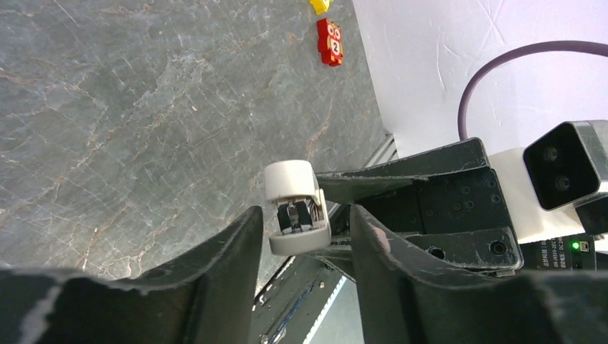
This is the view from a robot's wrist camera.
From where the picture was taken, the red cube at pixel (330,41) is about 51 centimeters away.
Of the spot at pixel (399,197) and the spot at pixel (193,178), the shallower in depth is the spot at pixel (399,197).
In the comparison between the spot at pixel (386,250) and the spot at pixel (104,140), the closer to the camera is the spot at pixel (386,250).
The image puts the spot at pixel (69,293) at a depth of 3 centimeters.
